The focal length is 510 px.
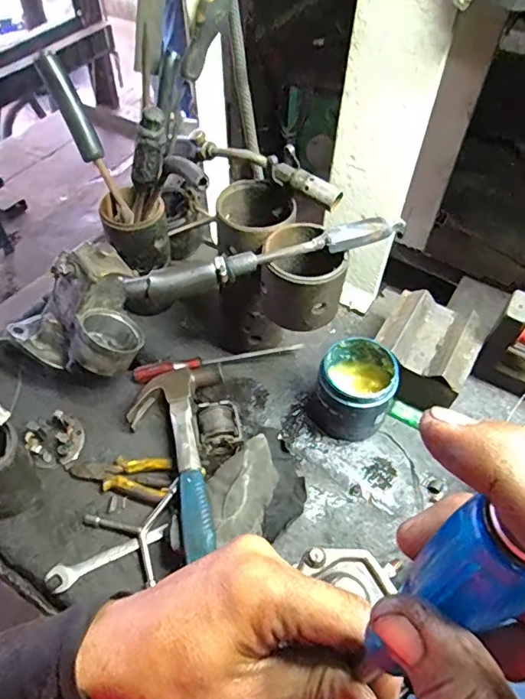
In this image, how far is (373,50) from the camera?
2.219ft

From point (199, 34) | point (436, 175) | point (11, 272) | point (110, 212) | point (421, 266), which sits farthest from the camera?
point (11, 272)

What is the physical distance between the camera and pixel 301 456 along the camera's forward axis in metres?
0.65

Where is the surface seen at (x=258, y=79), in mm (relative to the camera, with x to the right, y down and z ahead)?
(-19, -1225, 2322)

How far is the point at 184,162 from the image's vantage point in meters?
0.53

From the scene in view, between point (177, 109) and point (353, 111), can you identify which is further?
point (353, 111)

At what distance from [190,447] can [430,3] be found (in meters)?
0.59

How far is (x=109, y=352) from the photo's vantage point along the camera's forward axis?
0.63 m

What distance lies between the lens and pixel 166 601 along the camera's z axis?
0.23m

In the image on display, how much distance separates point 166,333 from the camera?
0.78 metres

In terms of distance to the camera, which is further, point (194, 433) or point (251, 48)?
point (251, 48)

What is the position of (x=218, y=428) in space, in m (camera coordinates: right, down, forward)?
(-0.054, 0.096, 0.624)

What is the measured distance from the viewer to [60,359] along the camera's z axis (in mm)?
671

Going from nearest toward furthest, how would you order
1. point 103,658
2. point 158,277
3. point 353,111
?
point 103,658 < point 158,277 < point 353,111

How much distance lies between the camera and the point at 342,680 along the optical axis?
223 millimetres

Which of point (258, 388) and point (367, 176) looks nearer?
point (258, 388)

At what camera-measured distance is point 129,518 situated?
0.60m

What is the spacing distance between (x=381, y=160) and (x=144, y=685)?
0.76 meters

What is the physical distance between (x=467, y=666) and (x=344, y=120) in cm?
76.5

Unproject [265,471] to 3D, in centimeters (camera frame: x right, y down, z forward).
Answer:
(0.3, 14.4, 60.5)

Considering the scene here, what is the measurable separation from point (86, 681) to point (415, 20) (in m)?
0.72

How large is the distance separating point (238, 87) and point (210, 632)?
63.0 centimetres

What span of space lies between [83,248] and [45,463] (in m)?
0.27
